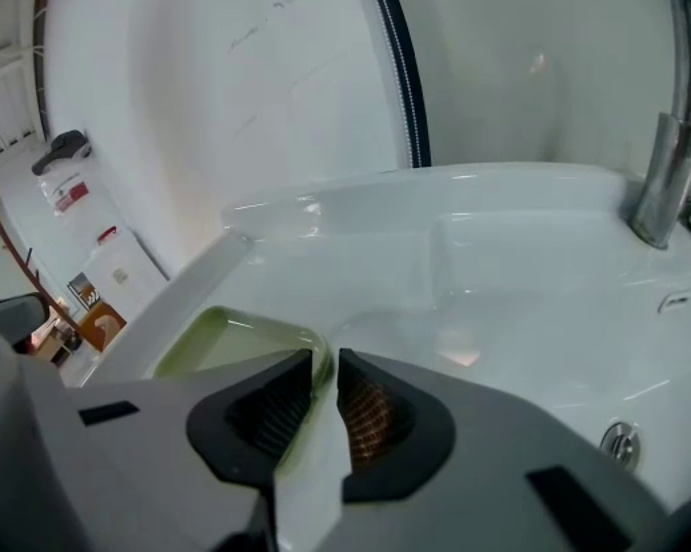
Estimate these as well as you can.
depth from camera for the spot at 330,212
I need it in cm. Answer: 20.7 centimeters
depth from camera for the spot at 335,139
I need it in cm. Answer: 17.5 centimeters
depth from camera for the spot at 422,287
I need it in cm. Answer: 14.1 centimeters
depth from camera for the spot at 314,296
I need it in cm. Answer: 16.3 centimeters
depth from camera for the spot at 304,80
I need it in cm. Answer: 13.8 centimeters
